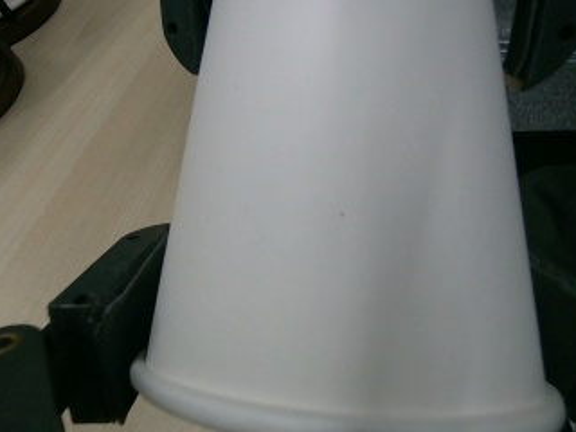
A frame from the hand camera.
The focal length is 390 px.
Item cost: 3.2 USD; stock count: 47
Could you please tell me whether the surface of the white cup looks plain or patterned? The white cup's surface looks plain, apart from a tiny dark speck.
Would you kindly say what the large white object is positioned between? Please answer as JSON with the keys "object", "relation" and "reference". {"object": "large white object", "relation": "between", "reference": "dark gripper parts"}
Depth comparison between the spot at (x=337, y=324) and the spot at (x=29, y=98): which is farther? The spot at (x=29, y=98).
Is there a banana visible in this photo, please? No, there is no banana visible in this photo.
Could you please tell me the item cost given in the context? 3.2 USD
